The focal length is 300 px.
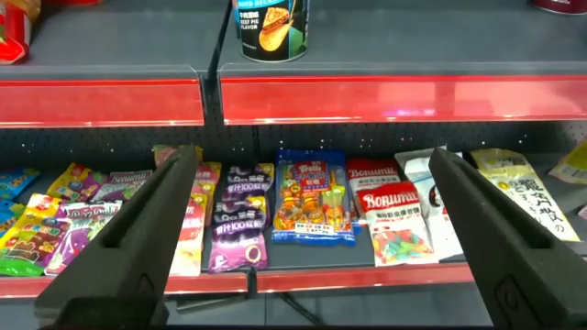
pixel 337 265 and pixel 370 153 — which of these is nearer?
pixel 337 265

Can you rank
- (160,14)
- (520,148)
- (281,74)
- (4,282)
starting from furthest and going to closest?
(520,148) > (4,282) > (160,14) > (281,74)

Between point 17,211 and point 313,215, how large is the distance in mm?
641

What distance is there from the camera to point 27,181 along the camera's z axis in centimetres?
69.5

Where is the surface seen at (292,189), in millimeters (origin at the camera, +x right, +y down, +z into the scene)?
(-1, 42, 644)

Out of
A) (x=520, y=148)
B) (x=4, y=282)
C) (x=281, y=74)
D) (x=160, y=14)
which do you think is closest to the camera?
(x=281, y=74)

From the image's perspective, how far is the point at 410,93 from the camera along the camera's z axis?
29.0 centimetres

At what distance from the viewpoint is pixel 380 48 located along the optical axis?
0.999ft

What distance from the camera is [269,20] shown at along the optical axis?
0.264 metres

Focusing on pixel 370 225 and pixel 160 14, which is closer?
pixel 160 14

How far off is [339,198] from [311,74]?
0.401 metres

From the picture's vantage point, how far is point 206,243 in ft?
1.896

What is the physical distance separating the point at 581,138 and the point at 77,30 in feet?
3.610

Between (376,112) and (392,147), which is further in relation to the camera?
(392,147)

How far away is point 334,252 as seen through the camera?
57.7cm

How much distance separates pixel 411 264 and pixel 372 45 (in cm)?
43.7

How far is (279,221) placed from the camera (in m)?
0.596

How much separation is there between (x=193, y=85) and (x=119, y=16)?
0.577 feet

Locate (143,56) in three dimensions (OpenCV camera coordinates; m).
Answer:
(-0.147, -0.112, 0.291)

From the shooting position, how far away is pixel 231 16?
1.159 feet

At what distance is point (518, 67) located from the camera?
0.286 metres

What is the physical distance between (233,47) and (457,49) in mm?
232

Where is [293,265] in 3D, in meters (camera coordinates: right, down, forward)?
(0.003, 0.180, 0.558)
